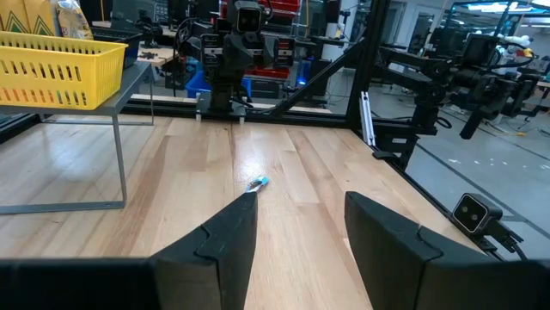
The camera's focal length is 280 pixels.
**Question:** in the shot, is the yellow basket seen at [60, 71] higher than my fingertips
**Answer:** yes

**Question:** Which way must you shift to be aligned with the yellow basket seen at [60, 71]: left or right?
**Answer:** left

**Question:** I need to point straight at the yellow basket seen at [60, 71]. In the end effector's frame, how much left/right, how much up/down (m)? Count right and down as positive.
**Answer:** [-0.213, -0.043]

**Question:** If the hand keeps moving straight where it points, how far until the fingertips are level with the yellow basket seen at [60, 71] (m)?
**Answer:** 0.172

